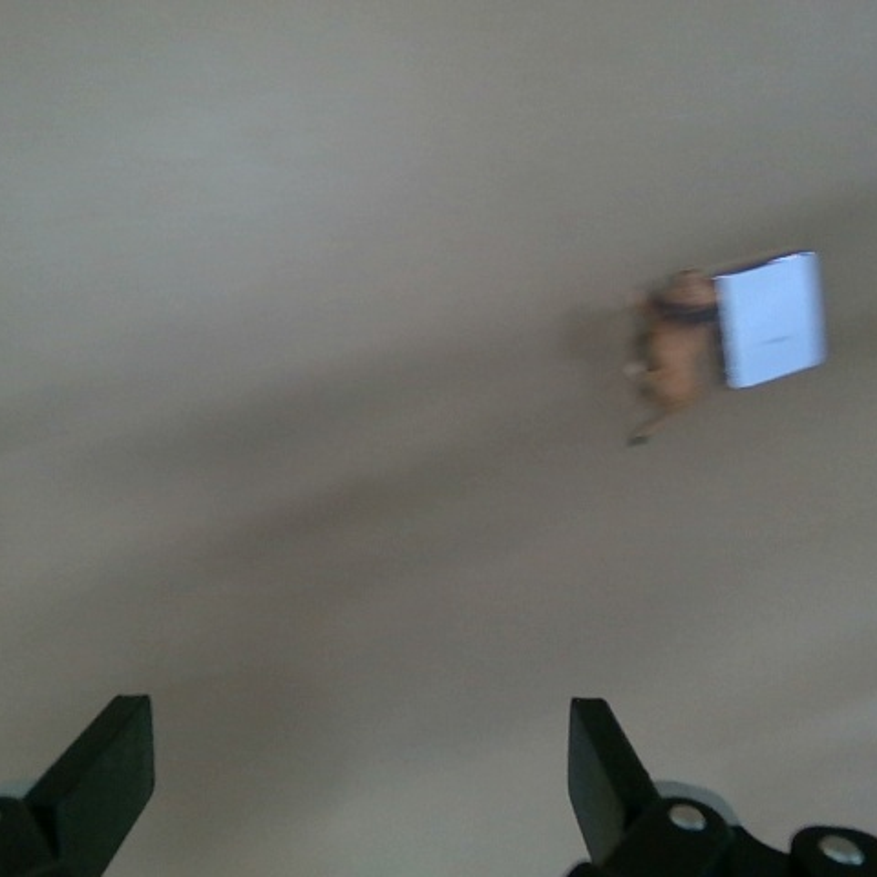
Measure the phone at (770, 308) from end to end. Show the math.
True size ≈ 8.8 cm
Endpoints: (766, 261), (777, 379)
Apparent size = √((777 − 766)² + (379 − 261)²) = 119 px
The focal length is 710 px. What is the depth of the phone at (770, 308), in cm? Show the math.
Distance from the camera = focal length × true size / apparent size = 710 × 8.8 / 119 = 52.5 cm
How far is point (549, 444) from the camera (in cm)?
51.2
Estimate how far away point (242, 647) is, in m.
0.502
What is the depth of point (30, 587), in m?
0.461
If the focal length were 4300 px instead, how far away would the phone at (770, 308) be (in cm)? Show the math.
Distance from the camera = focal length × true size / apparent size = 4300 × 8.8 / 119 = 318.0 cm
